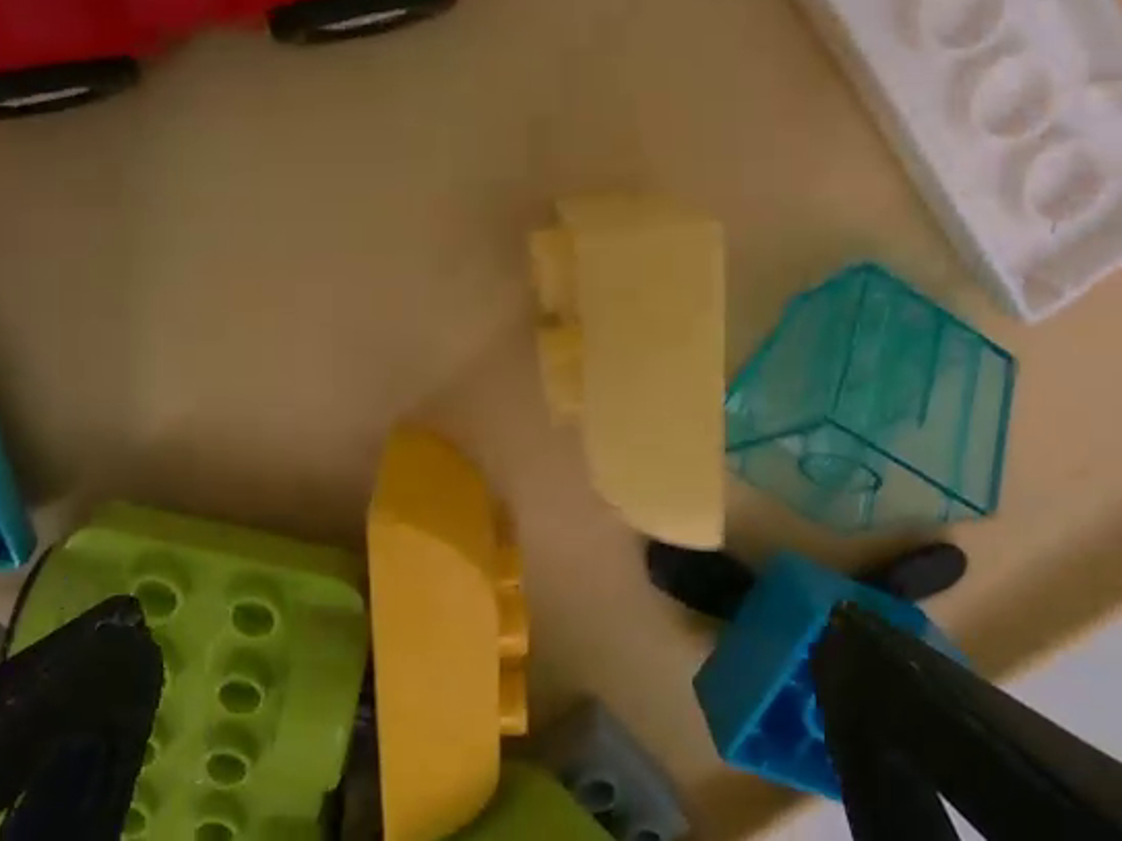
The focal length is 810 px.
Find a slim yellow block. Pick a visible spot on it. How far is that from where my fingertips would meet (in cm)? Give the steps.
Where the fingertips would meet: at (482, 645), depth ≈ 9.5 cm
Slim yellow block: at (629, 267), depth ≈ 10.8 cm
Forward = object depth − fingertip depth = 10.8 − 9.5 = 1.3 cm
Right of the fingertips ≈ 2.0 cm
Down from the fingertips ≈ -4.6 cm
Straight-line distance = √(forward² + right² + down²) = √(1.3² + 2.0² + (-4.6)²) = 5.2 cm
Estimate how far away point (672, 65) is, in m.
0.128
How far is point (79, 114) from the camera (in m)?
0.132
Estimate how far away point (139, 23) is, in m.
0.109
